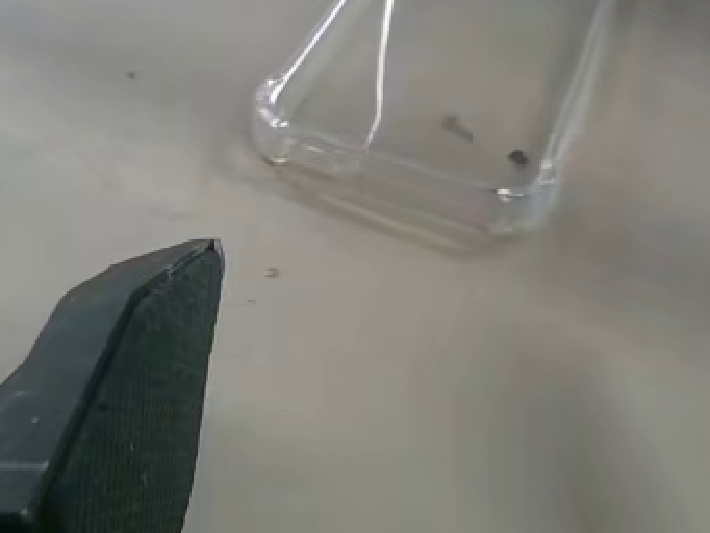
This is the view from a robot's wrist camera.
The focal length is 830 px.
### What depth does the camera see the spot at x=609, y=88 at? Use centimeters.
Depth: 17 centimeters.

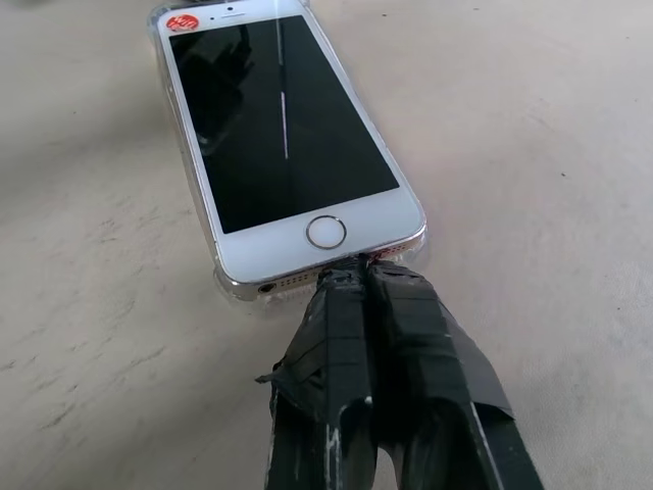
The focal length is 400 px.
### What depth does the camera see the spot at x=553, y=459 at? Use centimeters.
Depth: 9 centimeters.

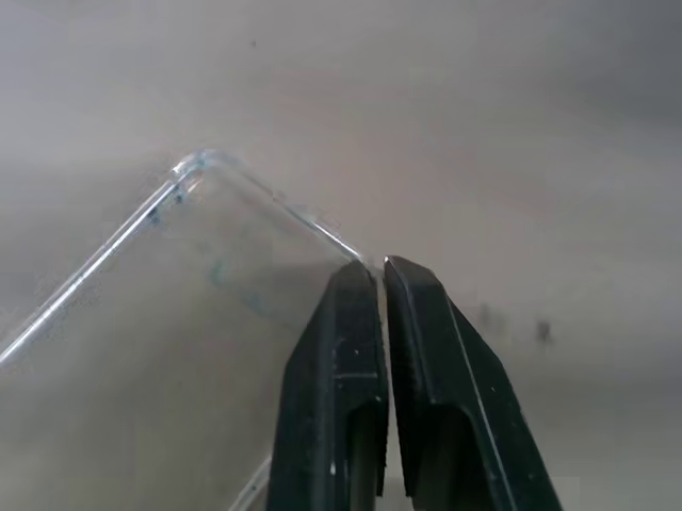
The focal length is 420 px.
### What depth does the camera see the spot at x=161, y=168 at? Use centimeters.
Depth: 11 centimeters.

